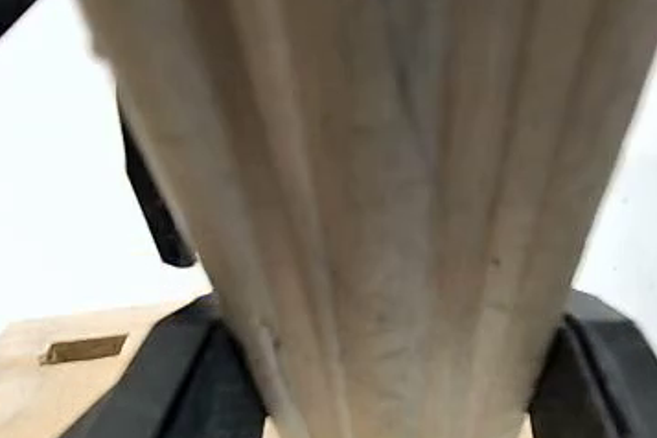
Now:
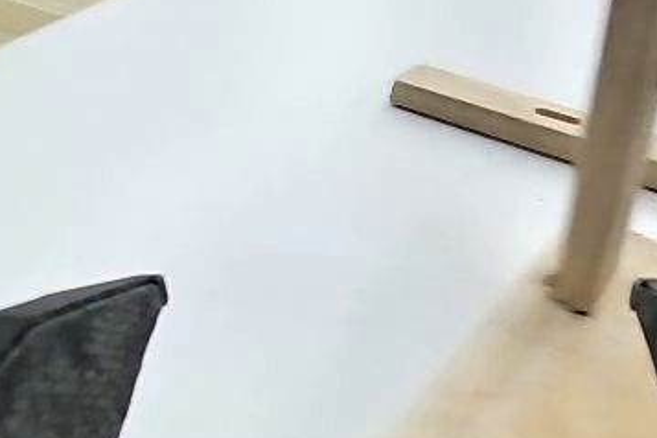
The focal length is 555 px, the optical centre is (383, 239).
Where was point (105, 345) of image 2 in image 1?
on the gripper
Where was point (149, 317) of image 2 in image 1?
on the gripper
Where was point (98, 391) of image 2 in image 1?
on the gripper
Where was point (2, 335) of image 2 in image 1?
on the gripper
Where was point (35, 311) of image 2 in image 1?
on the gripper
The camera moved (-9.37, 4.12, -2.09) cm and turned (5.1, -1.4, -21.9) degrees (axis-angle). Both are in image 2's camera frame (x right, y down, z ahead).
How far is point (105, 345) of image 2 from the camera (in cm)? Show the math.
In image 1: it moves with the camera, so can't triangulate
Depth by eye ≈ 7.9 cm
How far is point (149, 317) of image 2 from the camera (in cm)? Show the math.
In image 1: it moves with the camera, so can't triangulate
Depth by eye ≈ 9.4 cm
